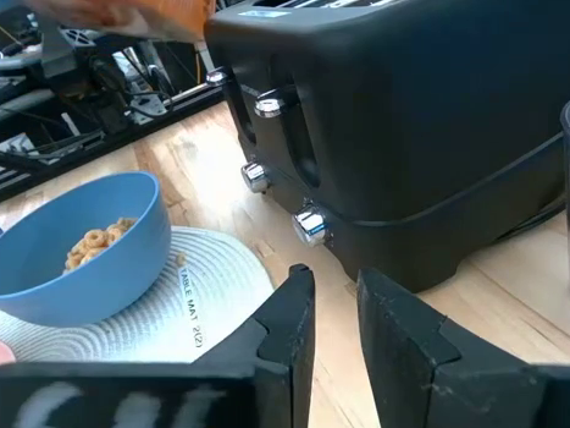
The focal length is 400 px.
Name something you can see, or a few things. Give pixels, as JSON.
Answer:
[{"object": "bowl", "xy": [75, 245]}]

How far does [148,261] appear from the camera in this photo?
0.298m

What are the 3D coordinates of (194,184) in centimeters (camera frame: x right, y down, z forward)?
(-11.1, -3.7, 49.3)

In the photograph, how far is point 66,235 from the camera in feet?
1.225

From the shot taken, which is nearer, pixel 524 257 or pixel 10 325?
pixel 524 257

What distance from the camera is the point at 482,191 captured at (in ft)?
0.774

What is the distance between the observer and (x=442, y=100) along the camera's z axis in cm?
19.7

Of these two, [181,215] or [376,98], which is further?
[181,215]

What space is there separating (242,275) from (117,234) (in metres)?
0.116

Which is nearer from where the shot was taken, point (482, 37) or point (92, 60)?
point (482, 37)

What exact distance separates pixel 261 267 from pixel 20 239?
0.699ft

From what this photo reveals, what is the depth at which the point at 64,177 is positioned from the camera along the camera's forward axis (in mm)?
675

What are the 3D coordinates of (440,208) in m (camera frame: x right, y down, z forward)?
(0.090, -0.003, 0.225)

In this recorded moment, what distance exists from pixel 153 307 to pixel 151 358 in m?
0.054

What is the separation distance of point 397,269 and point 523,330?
7.5 centimetres

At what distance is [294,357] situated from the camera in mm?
61

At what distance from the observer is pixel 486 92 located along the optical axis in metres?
0.207

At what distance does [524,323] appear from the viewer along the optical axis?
0.709ft
